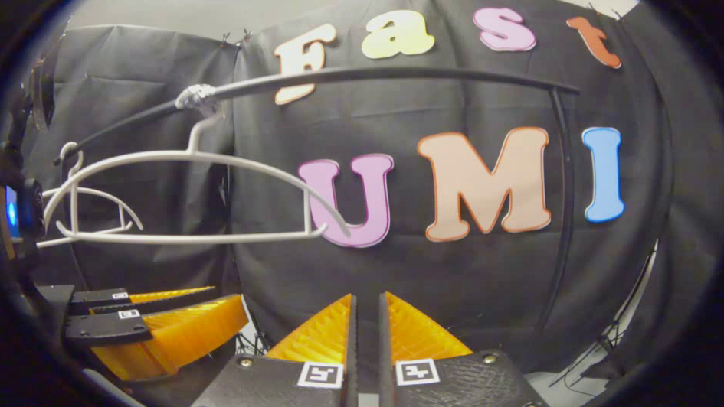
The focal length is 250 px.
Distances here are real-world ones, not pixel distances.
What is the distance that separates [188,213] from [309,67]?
2.309 feet

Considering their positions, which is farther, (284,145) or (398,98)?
(284,145)

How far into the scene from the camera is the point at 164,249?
1.854 ft

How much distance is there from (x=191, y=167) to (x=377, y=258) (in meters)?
0.71

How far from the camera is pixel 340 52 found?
68.1 centimetres

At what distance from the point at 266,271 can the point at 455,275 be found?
64.1 centimetres

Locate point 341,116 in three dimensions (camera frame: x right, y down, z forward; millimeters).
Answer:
(-63, -294, 688)

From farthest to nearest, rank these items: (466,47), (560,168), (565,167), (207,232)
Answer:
(207,232)
(466,47)
(560,168)
(565,167)

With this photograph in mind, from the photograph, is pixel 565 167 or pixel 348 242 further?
pixel 348 242

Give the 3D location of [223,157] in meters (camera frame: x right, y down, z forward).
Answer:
(-0.158, -0.058, 0.242)

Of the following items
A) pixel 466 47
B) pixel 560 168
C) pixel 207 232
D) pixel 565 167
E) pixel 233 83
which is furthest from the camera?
pixel 233 83

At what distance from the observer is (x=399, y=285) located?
0.68 meters

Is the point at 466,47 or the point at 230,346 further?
the point at 230,346

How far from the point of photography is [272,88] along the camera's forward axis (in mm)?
224

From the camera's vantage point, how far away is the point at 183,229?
65.1 cm

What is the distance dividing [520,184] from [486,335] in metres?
0.54

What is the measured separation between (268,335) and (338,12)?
5.136 ft

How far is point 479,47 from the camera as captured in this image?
0.53 metres

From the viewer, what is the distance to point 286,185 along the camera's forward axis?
2.547ft

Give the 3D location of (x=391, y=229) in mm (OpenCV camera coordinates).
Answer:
(83, 81, 671)

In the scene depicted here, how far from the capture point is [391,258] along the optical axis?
67.7 centimetres

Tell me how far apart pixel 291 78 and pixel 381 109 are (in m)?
0.47

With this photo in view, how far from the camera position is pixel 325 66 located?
700 mm
